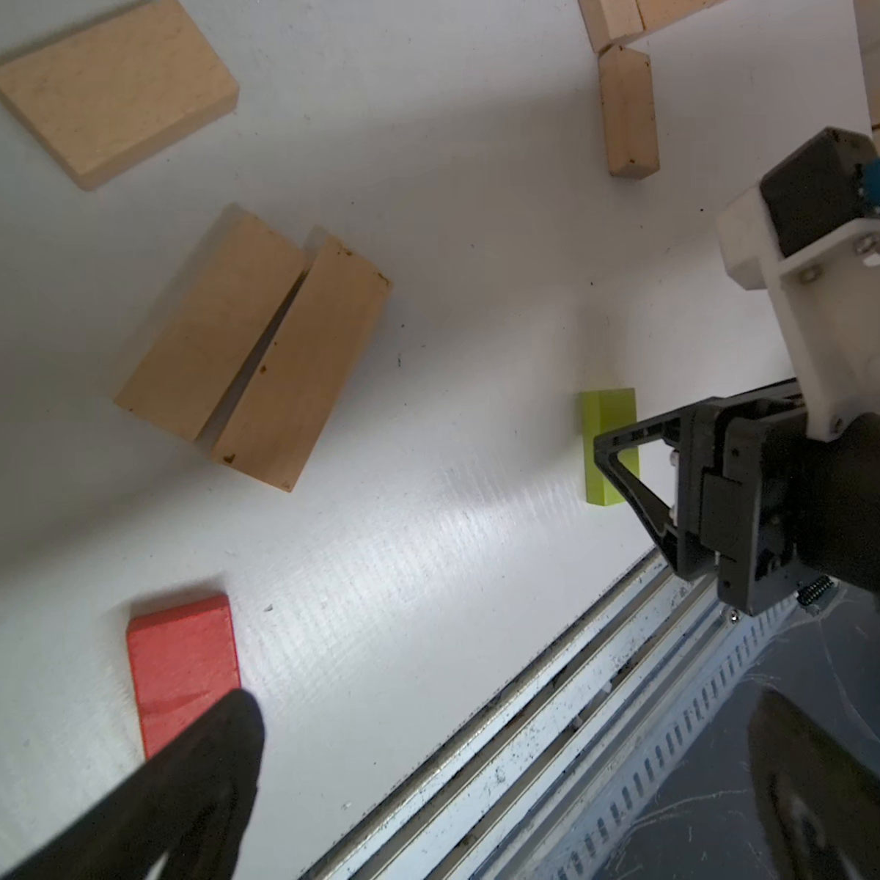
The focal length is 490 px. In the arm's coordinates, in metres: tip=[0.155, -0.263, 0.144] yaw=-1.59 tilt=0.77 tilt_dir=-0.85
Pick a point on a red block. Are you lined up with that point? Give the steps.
Red block: at (181, 655)
Spot straight below the gripper: (323, 578)
Error right in the image ≈ -0.049 m
Error up in the image ≈ -0.014 m
Image right, in the arm's axes = (cos(yaw), sin(yaw)) = (cos(-1.59), sin(-1.59)) = (-0.019, -1.000)
Image up, in the arm's axes = (-sin(yaw), cos(yaw)) = (1.000, -0.019)
Move = error right × image right + error up × image up = -0.049 × (-0.019, -1.000) + (-0.014) × (1.000, -0.019) = (-0.013, 0.049) m
Target = tip + move = (0.155, -0.263) + (-0.013, 0.049) = (0.142, -0.214) m
Distance to move = √((-0.013)² + 0.049²) = 0.051 m
Lined up (within 0.02 m)? 0.051 ≥ 0.02, so no
